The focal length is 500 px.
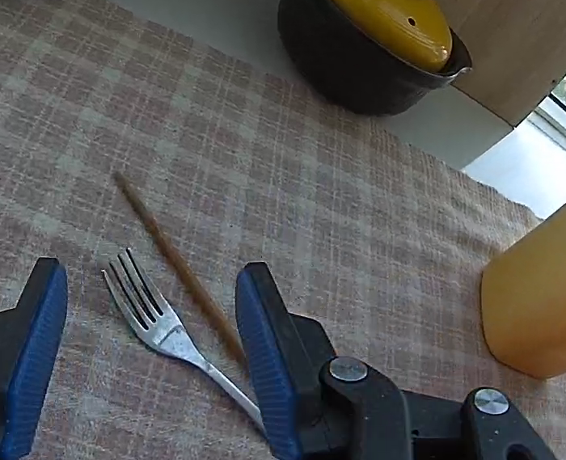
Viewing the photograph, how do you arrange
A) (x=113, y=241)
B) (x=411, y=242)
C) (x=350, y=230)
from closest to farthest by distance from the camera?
(x=113, y=241)
(x=350, y=230)
(x=411, y=242)

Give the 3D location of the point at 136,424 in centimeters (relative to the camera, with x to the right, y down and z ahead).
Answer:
(-6.1, 9.1, 21.0)

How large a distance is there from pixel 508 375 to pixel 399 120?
0.24 metres

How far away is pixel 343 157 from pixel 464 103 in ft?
0.88

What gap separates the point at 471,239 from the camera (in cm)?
41.4

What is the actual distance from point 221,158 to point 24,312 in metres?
0.23

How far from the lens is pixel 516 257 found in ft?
1.21

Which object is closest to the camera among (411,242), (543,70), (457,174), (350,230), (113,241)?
(113,241)

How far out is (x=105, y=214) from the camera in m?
0.25

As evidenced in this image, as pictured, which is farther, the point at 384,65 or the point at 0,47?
the point at 384,65

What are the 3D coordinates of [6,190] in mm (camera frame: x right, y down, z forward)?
(-136, -17, 221)

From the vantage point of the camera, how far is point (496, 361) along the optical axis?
368mm

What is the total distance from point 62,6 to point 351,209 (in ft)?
0.81

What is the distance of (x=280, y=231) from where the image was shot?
0.31 m

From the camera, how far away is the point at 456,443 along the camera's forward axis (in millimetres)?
80

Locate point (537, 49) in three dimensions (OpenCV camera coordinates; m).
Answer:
(0.317, -0.191, 0.515)

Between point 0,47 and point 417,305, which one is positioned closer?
point 0,47

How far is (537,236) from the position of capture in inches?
13.98

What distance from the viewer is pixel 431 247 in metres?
0.38

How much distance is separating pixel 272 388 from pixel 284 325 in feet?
0.05

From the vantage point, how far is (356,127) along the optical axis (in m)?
0.40

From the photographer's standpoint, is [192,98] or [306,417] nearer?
[306,417]
